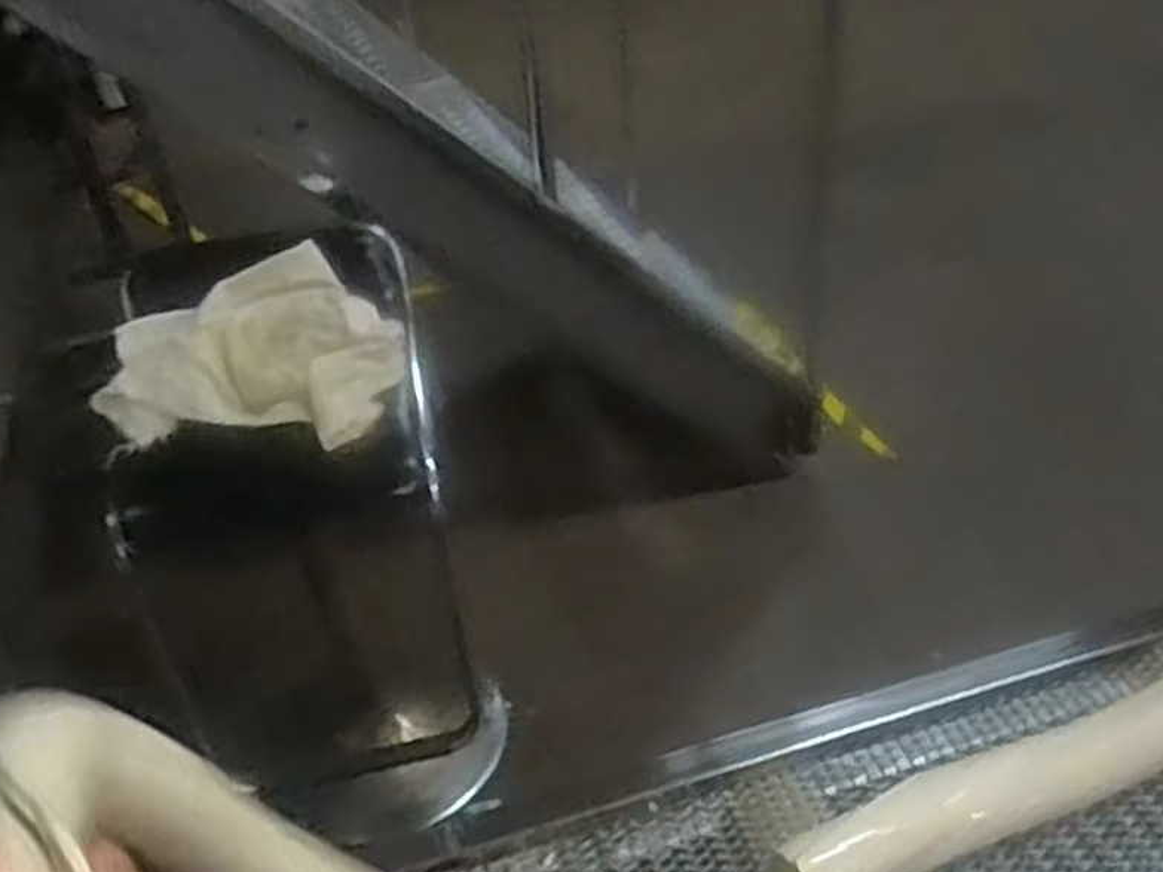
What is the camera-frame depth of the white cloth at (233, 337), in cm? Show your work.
Opposite edges: (129, 443), (399, 321)
Actual size across the line of sight: about 33.8 cm
Size in the image = sqrt((399 - 129)^2 + (443 - 321)^2) = 296 px
Focal length: about 1050 px
Depth = focal length * actual size / size in the image = 1050 * 33.8 / 296 = 119.9 cm
